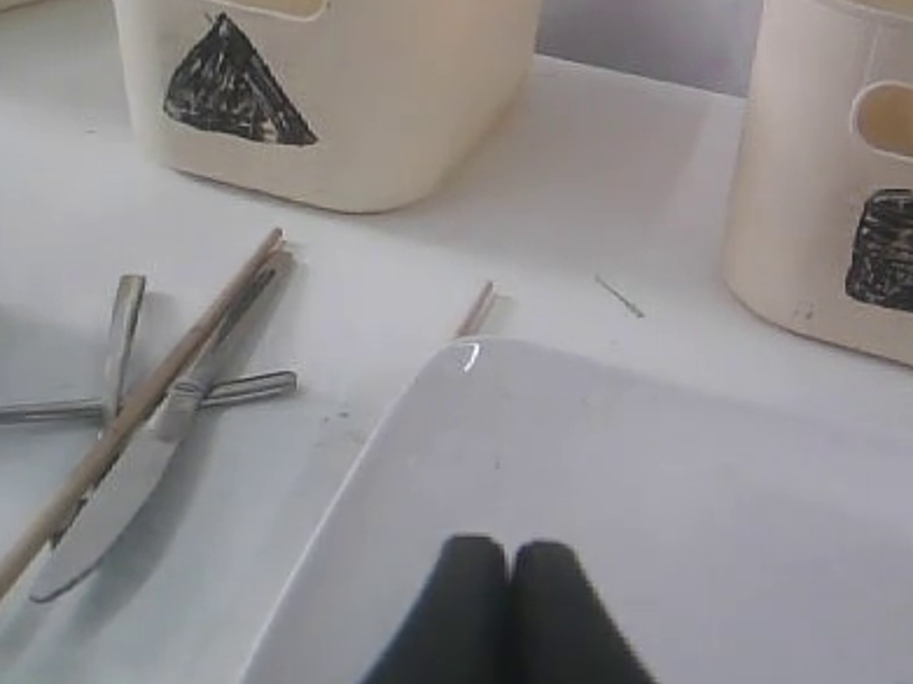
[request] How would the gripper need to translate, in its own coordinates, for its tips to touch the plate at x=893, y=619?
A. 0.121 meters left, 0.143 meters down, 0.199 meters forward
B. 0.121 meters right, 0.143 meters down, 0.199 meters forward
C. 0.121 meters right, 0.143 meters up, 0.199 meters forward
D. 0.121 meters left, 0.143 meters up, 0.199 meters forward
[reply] B
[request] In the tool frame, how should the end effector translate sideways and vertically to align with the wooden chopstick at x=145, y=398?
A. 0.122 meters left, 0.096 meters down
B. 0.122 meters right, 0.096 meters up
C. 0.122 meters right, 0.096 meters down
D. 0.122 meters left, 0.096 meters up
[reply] A
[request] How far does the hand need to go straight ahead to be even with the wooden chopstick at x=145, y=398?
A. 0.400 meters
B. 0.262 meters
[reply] B
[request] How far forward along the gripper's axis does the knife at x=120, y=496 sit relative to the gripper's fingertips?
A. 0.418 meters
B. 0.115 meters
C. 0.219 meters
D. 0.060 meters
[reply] C
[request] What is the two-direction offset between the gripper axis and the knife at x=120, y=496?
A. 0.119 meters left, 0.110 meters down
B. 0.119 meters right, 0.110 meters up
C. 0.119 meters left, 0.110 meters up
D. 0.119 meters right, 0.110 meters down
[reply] A
